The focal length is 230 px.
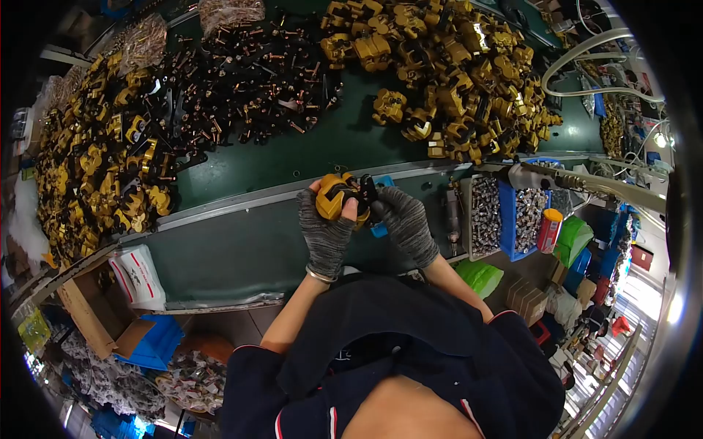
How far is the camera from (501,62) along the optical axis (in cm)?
32.5

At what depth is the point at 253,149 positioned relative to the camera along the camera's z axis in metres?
0.49

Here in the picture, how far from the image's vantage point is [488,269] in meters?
0.79

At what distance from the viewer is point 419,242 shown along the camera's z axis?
315mm

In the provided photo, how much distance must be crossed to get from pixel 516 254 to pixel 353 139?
0.55 metres

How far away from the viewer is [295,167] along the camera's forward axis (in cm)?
51.2

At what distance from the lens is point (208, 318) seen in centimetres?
152.7

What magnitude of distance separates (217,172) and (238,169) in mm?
57

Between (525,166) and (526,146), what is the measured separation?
0.41 metres

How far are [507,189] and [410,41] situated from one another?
425 mm

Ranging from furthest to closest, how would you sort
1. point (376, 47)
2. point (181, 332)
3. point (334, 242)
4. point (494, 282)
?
point (181, 332), point (494, 282), point (376, 47), point (334, 242)

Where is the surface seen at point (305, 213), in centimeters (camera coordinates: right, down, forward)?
(-5.2, -1.3, 31.8)

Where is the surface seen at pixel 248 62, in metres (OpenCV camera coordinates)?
(-0.218, -0.374, 0.392)

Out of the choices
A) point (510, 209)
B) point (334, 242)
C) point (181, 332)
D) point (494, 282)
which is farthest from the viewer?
point (181, 332)

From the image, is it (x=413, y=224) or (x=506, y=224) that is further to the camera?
(x=506, y=224)

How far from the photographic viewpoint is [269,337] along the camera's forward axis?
33.6 centimetres

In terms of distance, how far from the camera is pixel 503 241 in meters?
0.53

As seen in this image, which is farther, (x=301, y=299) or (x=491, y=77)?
(x=491, y=77)

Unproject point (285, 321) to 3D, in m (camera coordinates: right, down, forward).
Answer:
(-0.093, 0.163, 0.336)

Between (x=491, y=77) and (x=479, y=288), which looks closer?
(x=491, y=77)

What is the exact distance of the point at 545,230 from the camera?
43.1cm

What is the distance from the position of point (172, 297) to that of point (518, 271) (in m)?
2.34

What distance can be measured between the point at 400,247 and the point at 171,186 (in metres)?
0.57
